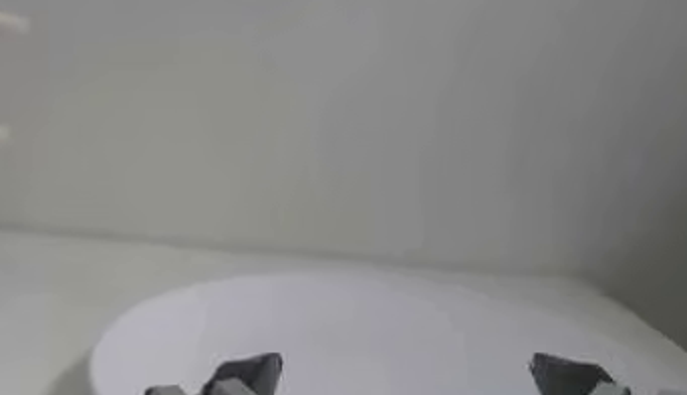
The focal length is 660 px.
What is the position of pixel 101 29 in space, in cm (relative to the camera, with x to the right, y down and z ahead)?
(-22.6, -15.8, 63.5)

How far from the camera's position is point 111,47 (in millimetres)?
637

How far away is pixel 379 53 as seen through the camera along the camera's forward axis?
2.133 feet

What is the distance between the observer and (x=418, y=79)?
65.7 centimetres

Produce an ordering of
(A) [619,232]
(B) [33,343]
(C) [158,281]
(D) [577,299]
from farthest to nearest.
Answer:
(A) [619,232], (D) [577,299], (C) [158,281], (B) [33,343]

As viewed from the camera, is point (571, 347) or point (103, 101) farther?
point (103, 101)

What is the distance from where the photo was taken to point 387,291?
508 millimetres

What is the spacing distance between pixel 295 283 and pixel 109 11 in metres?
0.333

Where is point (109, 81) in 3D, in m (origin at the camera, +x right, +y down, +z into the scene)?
(-0.222, -0.110, 0.642)

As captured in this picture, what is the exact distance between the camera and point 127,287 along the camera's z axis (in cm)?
53.5

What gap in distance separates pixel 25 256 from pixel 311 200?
26.4cm

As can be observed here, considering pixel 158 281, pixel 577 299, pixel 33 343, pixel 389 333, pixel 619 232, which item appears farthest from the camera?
pixel 619 232

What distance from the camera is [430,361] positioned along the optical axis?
1.396 feet

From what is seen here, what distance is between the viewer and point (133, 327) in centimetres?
37.7

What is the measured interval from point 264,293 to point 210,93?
0.846 ft

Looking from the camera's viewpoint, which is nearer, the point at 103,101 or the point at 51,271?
the point at 51,271

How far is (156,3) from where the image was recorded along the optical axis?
633 millimetres

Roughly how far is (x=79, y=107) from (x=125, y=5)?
0.107 metres

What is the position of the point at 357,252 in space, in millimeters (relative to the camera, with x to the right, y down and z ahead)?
(16, 58, 685)

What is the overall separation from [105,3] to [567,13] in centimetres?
44.7

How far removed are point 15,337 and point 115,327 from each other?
0.313 ft

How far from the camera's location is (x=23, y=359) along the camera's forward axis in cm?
39.0
